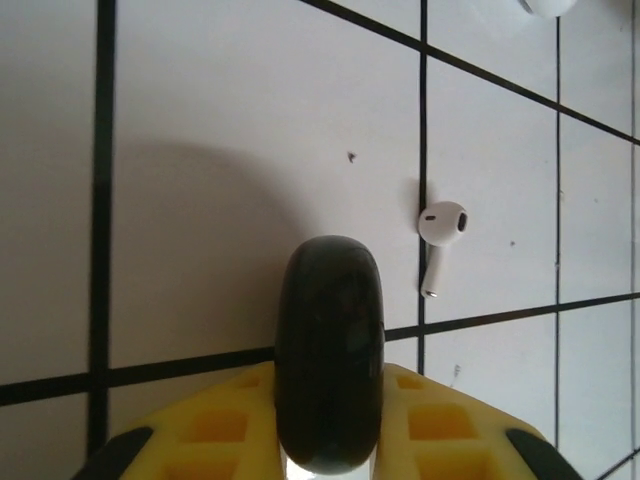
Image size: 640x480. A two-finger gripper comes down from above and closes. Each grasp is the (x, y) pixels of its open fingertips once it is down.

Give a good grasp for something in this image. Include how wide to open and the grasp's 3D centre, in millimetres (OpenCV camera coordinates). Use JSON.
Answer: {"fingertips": [[387, 180], [467, 265]], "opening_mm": 50, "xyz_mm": [39, -5, 136]}

